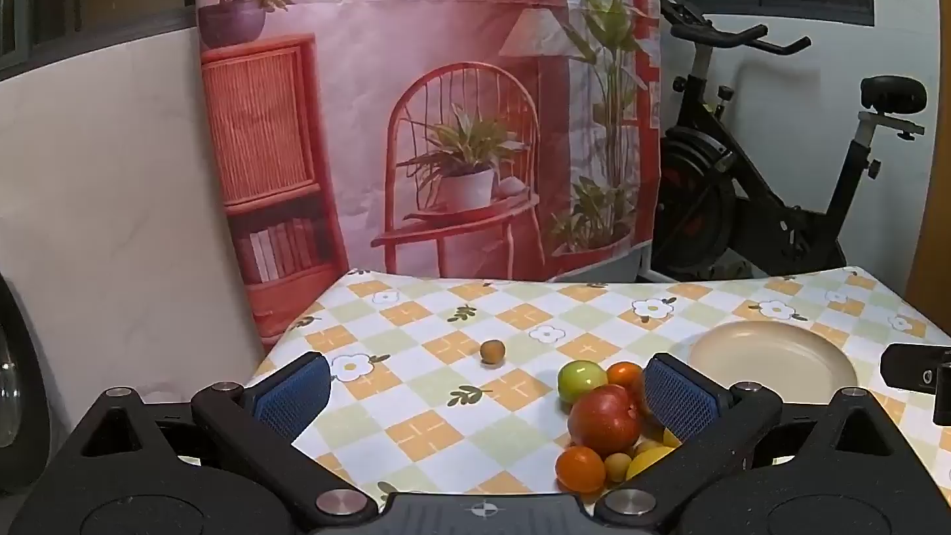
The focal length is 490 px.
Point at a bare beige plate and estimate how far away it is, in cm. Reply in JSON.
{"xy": [781, 356], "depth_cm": 47.7}
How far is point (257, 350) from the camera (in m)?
1.20
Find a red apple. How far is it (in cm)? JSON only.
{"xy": [602, 421], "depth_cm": 37.2}
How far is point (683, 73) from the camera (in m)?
1.46
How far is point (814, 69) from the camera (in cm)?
127.2
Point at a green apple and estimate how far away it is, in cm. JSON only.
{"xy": [577, 377], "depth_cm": 44.4}
